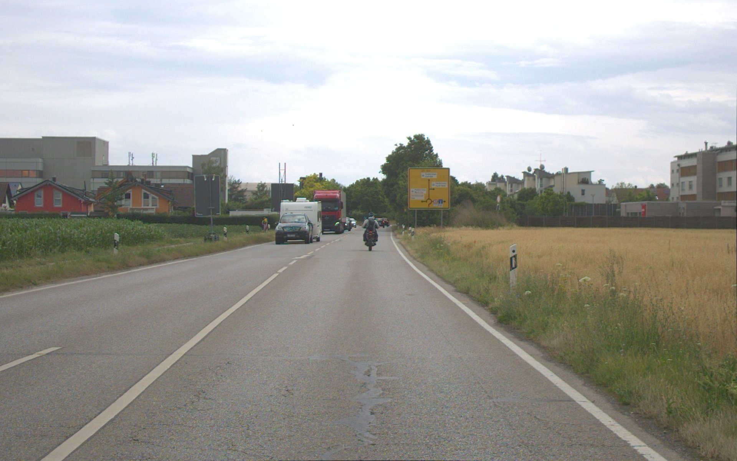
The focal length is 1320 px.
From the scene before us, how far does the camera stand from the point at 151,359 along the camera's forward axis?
13.7 m

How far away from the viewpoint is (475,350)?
15306 mm

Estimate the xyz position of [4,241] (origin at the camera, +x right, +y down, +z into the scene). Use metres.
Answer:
(-13.06, 0.57, 47.50)

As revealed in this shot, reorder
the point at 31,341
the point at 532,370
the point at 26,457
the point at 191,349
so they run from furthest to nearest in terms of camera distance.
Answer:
the point at 31,341, the point at 191,349, the point at 532,370, the point at 26,457

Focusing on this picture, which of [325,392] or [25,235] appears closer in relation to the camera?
[325,392]

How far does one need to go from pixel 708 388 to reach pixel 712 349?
3.40 ft

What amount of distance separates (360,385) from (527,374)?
1965 mm

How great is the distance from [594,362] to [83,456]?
638cm

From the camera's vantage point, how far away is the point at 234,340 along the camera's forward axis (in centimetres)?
1588

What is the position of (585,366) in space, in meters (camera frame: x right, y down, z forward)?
(2.25, 1.43, 13.46)

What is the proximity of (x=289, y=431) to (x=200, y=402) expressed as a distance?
5.09 ft

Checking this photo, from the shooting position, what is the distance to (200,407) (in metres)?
10.4

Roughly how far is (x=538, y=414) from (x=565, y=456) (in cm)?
188

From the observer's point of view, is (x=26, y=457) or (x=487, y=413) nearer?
(x=26, y=457)

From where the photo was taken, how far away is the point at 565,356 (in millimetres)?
14758

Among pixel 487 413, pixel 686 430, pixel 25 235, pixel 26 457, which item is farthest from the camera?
pixel 25 235

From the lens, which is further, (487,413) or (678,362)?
(678,362)

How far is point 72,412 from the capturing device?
10101 millimetres

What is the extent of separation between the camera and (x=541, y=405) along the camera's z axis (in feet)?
35.9

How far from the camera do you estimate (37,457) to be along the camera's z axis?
8258mm

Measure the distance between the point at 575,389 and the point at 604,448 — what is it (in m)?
3.05

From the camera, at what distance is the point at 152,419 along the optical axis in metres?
9.77

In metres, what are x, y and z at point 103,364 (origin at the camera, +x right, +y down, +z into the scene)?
(-2.67, 1.40, 13.37)
